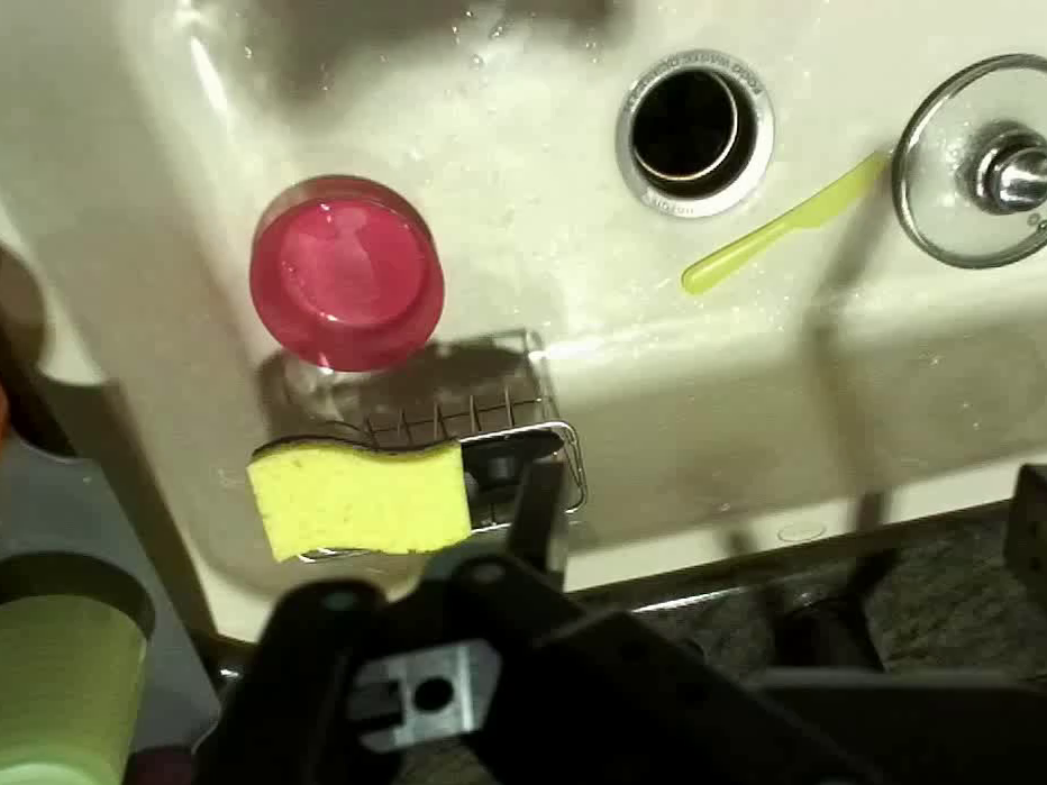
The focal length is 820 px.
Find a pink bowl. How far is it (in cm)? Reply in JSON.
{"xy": [345, 273], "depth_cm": 56.7}
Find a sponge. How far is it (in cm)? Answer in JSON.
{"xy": [349, 495], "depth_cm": 47.1}
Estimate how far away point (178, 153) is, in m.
0.503
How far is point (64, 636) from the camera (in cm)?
33.3
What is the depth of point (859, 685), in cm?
9.7
